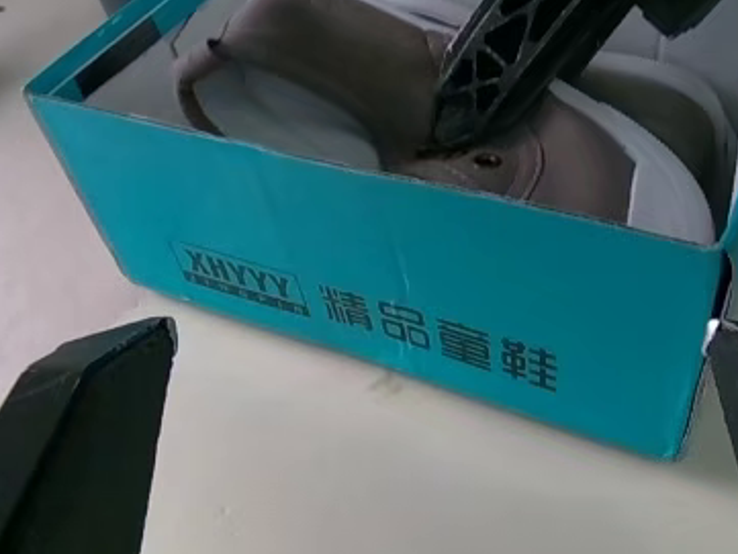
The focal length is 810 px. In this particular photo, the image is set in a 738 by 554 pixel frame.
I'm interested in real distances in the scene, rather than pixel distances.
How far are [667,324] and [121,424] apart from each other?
125 mm

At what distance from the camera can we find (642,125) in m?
0.23

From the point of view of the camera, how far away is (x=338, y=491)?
8.90 inches

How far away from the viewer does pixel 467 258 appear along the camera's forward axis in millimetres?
188

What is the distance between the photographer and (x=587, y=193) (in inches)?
8.59

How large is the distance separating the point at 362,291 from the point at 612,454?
0.08m

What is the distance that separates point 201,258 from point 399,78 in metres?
0.08

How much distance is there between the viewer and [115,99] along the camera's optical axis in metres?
0.25

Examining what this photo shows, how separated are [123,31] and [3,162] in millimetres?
153

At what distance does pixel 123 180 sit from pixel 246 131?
0.04 m

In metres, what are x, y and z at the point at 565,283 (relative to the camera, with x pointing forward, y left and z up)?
(0.178, -0.043, -0.001)

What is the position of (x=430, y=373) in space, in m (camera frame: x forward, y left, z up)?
(0.233, -0.018, -0.028)

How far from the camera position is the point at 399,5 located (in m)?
0.27

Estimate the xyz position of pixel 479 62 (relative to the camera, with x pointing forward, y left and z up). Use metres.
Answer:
(0.230, -0.031, 0.060)

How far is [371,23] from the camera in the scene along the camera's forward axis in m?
0.25

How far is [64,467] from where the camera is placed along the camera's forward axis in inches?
2.71

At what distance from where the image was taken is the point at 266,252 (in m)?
0.23

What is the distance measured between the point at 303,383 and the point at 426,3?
133 millimetres
